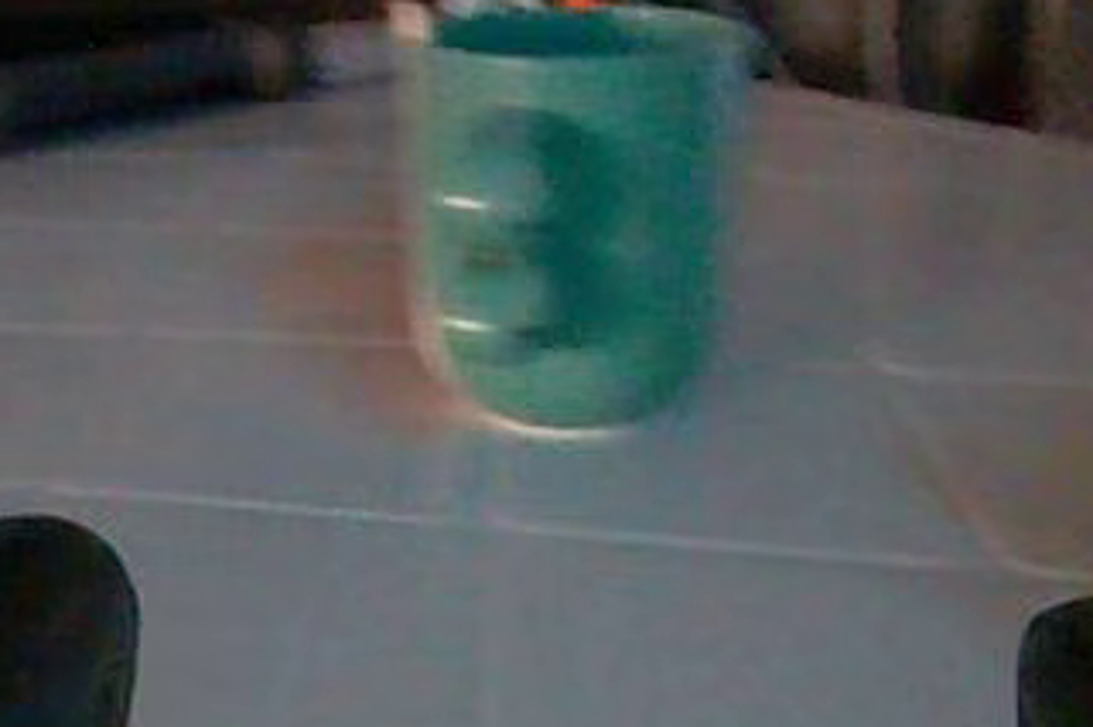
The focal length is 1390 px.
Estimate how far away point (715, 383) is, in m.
0.36
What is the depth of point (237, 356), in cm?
38.8
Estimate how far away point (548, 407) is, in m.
0.33
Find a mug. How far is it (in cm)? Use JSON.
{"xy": [565, 213], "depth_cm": 29.4}
